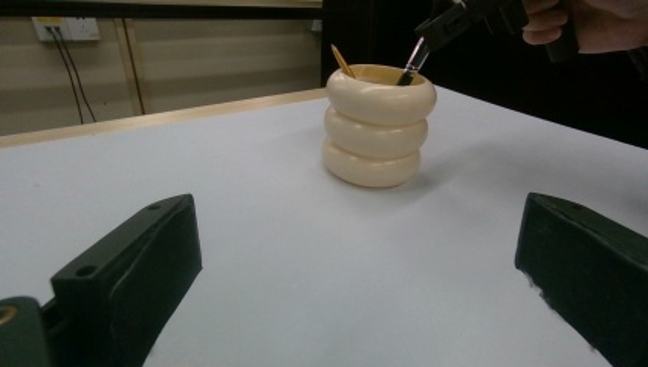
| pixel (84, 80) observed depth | 123.4 centimetres. |
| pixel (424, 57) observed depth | 30.7 centimetres. |
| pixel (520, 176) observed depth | 37.0 centimetres. |
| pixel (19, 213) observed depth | 25.2 centimetres. |
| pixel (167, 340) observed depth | 17.6 centimetres. |
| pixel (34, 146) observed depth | 34.0 centimetres. |
